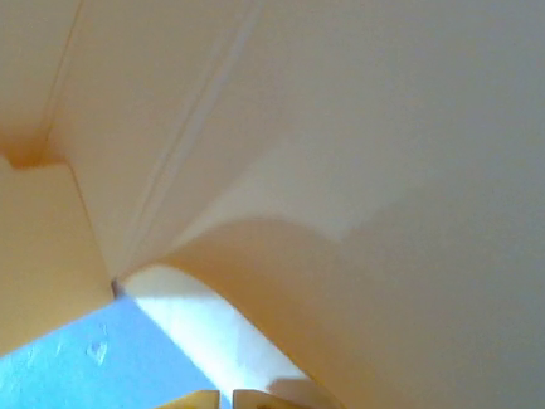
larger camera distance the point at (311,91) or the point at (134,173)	The point at (134,173)
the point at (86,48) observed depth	11.3 cm
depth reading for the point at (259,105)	9.4 cm
